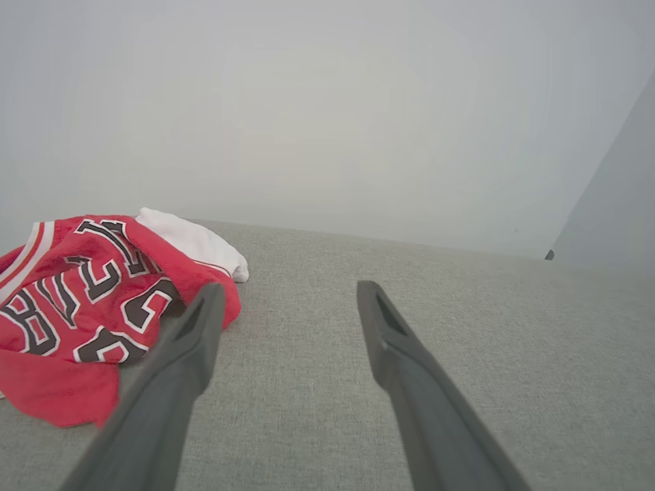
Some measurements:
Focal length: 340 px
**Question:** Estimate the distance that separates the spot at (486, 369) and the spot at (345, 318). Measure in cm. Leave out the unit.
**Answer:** 11.9

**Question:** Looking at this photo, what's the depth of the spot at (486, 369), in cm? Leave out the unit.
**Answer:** 28.4

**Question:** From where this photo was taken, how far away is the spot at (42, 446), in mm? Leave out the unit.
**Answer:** 184

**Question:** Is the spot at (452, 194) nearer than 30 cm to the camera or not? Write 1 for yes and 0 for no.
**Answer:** 0

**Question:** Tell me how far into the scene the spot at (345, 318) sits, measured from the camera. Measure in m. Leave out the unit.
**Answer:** 0.307

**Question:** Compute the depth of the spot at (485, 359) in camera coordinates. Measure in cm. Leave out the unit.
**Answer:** 29.2

